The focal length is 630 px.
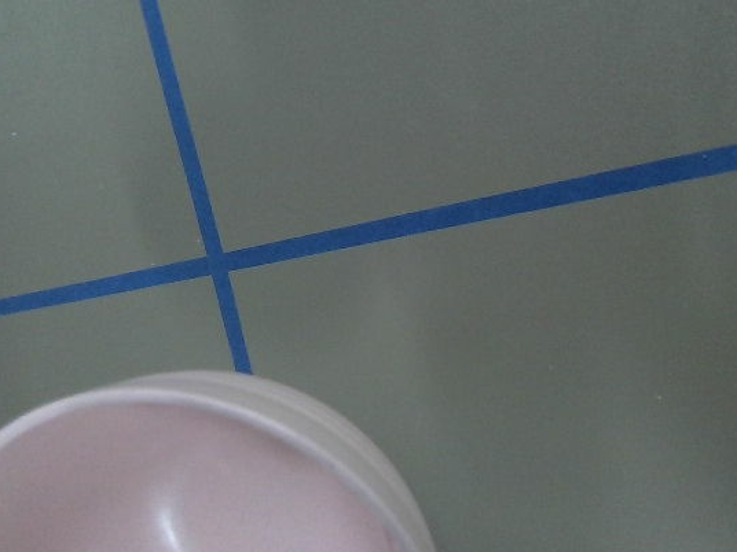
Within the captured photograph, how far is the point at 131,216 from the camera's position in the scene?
0.343 meters

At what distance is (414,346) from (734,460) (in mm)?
143

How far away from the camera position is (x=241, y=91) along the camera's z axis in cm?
30.8

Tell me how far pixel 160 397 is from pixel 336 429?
0.151 feet

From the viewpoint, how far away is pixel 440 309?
29.3 centimetres

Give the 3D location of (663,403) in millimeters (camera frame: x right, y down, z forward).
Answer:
(125, 54, 267)

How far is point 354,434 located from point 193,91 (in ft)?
0.700

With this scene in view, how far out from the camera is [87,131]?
34.3cm

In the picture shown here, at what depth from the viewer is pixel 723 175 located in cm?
24.4

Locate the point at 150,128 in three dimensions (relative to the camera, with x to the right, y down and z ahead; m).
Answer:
(-0.113, -0.077, 0.329)

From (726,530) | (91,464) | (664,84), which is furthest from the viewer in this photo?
(726,530)

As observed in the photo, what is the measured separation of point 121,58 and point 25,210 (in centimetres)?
11.0

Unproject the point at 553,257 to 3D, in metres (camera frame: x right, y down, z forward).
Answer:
(0.080, -0.008, 0.272)

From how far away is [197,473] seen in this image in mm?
191

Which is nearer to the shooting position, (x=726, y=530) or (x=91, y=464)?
(x=91, y=464)

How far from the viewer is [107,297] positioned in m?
0.358

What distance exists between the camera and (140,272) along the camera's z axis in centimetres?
34.8

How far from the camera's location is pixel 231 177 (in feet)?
1.043

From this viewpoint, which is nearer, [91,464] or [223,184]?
[91,464]

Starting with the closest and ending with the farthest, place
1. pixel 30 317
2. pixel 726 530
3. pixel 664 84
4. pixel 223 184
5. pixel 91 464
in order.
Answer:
pixel 91 464 → pixel 664 84 → pixel 726 530 → pixel 223 184 → pixel 30 317

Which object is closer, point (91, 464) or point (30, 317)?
point (91, 464)

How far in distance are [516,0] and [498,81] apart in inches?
1.30

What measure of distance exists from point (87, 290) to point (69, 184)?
0.196ft
